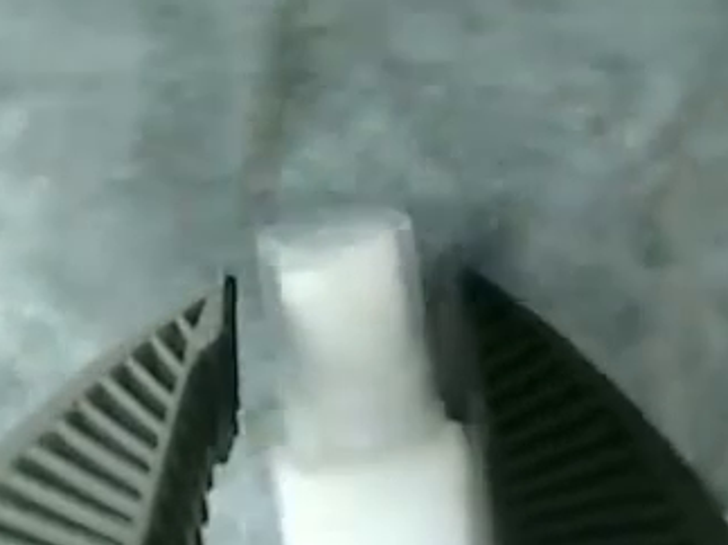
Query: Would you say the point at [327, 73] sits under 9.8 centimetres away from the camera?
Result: No
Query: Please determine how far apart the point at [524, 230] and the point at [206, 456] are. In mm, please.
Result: Roughly 48 millimetres
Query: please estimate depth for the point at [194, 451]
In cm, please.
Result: Roughly 10.9 centimetres
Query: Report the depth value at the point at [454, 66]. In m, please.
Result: Roughly 0.122 metres
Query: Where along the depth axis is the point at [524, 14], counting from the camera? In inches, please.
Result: Roughly 4.7 inches
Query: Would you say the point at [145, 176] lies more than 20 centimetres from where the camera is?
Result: No
